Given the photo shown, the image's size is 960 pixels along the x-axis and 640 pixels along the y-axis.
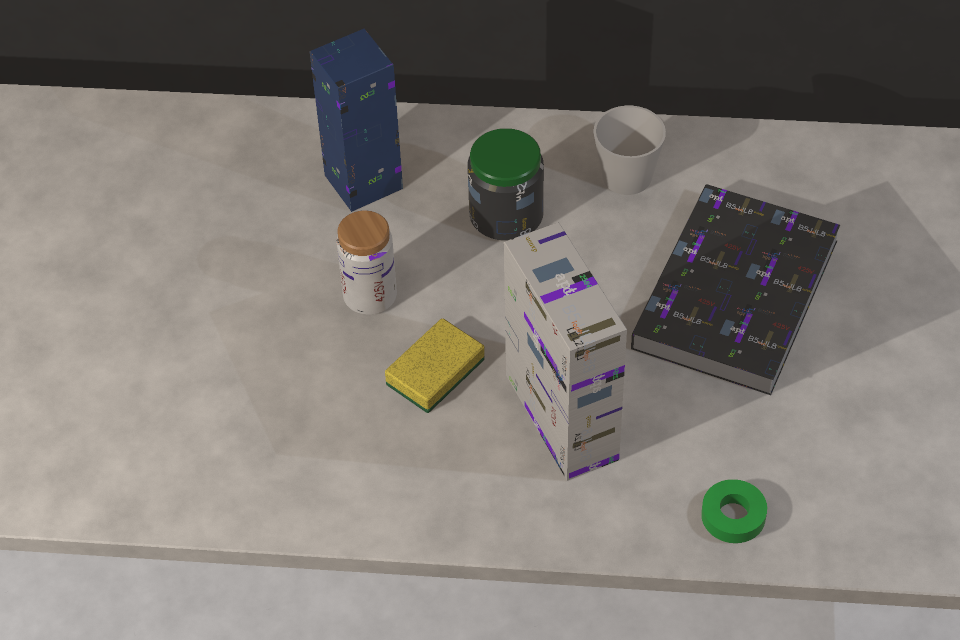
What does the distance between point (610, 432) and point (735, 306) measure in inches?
9.82

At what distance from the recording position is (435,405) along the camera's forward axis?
7.358ft

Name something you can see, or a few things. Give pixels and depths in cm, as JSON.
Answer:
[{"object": "box", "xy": [564, 350], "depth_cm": 201.2}]

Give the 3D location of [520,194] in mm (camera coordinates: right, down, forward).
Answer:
(47, -146, 2326)

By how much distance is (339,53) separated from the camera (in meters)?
2.292

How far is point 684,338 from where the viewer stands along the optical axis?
7.414 feet

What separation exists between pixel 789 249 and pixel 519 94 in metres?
0.587

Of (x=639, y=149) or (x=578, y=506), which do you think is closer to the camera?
(x=578, y=506)

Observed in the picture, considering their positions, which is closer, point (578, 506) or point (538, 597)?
point (578, 506)

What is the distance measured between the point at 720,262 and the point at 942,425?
317 mm

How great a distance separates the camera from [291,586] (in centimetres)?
281.8

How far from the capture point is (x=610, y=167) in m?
2.395

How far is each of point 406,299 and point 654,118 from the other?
14.73 inches

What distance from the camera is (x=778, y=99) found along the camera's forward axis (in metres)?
2.746

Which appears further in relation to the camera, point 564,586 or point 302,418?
point 564,586

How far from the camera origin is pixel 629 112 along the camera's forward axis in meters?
2.420

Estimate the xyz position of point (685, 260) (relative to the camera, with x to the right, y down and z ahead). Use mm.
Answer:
(240, -69, 2330)

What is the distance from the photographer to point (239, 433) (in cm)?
222.9
